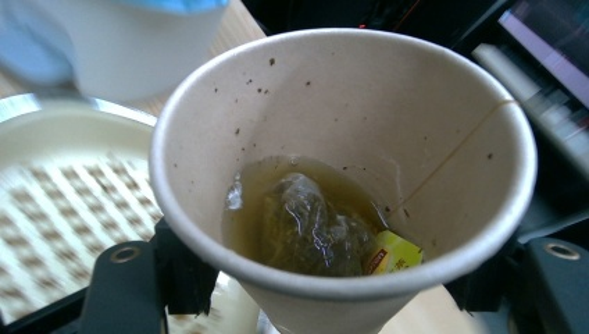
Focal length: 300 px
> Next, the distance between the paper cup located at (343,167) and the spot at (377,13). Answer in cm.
203.7cm
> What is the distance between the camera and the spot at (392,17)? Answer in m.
1.908m
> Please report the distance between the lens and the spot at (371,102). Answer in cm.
10.7cm
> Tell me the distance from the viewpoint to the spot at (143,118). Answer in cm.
16.0cm
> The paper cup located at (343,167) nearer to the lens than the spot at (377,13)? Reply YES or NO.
YES
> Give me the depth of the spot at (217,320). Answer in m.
0.141m
